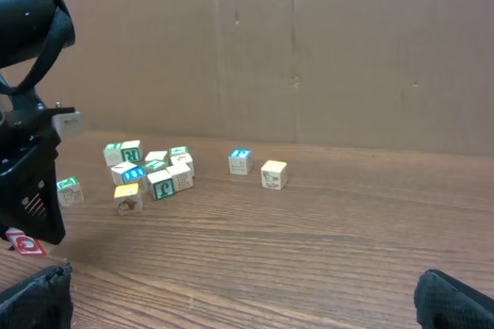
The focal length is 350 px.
Would you say the spoon-marked cube at (128, 192) is wider than 7 cm? Return a boolean.
False
If I'm looking through this camera, how far away is the white cube at (180, 170) (cm)? Just the number.
51.3
What is the distance between the camera and the small cube at (274, 169) (cm)? Just the number.
49.2
Camera-to-spoon-marked cube at (128, 192) range (cm)? Just the number.
46.6
